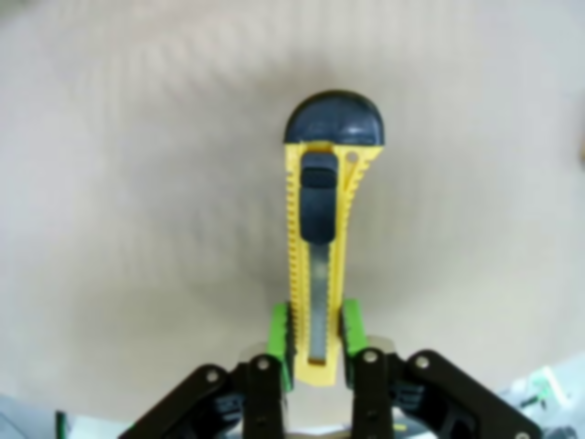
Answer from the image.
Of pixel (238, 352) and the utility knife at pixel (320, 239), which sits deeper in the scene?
pixel (238, 352)
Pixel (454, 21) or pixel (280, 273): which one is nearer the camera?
pixel (454, 21)
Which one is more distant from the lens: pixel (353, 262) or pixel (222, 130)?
pixel (353, 262)
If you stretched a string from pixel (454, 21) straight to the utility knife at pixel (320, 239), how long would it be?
approximately 4.7 inches
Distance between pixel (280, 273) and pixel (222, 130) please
approximately 3.2 inches
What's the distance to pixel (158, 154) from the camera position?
approximately 6.1 inches
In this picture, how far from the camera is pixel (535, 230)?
approximately 6.4 inches
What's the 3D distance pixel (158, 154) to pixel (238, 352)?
approximately 5.2 inches
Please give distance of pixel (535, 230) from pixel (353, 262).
approximately 4.6 inches
